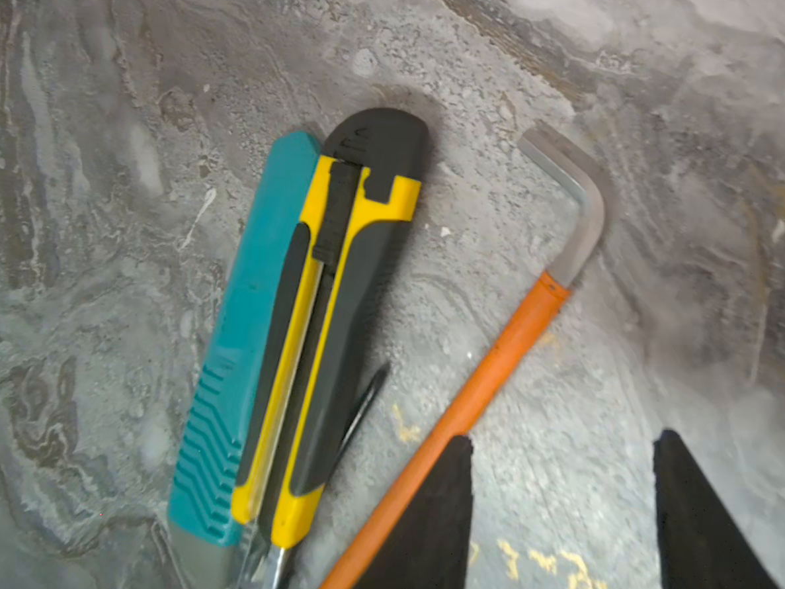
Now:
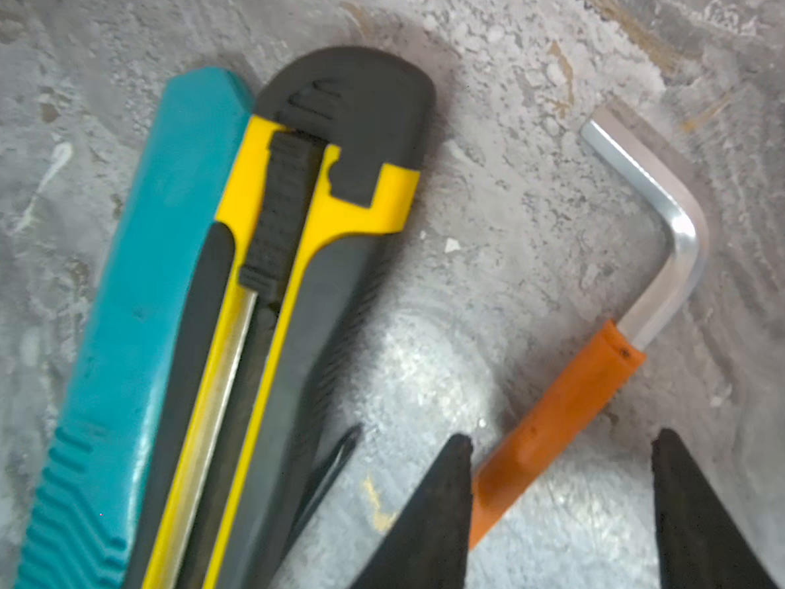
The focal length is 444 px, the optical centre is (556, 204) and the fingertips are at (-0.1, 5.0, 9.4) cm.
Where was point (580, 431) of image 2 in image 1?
[534, 355]
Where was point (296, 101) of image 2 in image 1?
[345, 143]
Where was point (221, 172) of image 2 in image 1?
[303, 192]
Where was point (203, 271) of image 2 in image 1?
[291, 254]
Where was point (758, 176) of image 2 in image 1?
[641, 164]
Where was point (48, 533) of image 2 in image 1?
[196, 438]
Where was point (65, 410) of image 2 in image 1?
[207, 360]
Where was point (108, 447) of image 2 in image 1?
[233, 376]
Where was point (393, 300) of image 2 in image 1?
[408, 272]
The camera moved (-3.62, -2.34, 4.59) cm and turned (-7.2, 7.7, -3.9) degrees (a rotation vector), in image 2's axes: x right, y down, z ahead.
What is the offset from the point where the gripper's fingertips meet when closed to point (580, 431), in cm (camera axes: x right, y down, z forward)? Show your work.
Match in image 1: (534, 355)
Lens distortion: small
Corrected for the turn = (534, 355) rotated by (7.2, -7.7, 3.9) degrees = (467, 293)
Disparity in y = 293 − 431 = -138 px
Pixels from centre = 293 − 204 = 89 px
Depth = (focal length × move down − pixels from centre × move ahead) ÷ disparity = (444 × (-2.34) − 89 × 4.59) ÷ (-138) = (-1038.96 − 408.51) ÷ (-138) = -1447.47 ÷ (-138) = 10.5 cm
Right of the camera ≈ 0.6 cm
Down from the camera ≈ 5.0 cm
From the fingertips = (right, down, depth) − fingertips = (0.6, 5.0, 10.5) − (-0.1, 5.0, 9.4) = (0.7, 0.0, 1.1) cm
If I closed now, would that point be between the fingertips? maybe
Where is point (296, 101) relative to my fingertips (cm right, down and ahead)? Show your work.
Match in image 1: (345, 143)
Lens distortion: small
Corrected for the turn = (345, 143) rotated by (7.2, -7.7, 3.9) degrees = (266, 59)
Disparity in y = 59 − 101 = -42 px
Pixels from centre = 59 − 204 = -145 px
Depth = (focal length × move down − pixels from centre × move ahead) ÷ disparity = (444 × (-2.34) − (-145) × 4.59) ÷ (-42) = (-1038.96 − (-665.55)) ÷ (-42) = -373.41 ÷ (-42) = 8.9 cm
Right of the camera ≈ -5.2 cm
Down from the camera ≈ -1.9 cm
From the fingertips = (right, down, depth) − fingertips = (-5.2, -1.9, 8.9) − (-0.1, 5.0, 9.4) = (-5.1, -6.9, -0.5) cm
If I closed now, would that point be between the fingertips? no
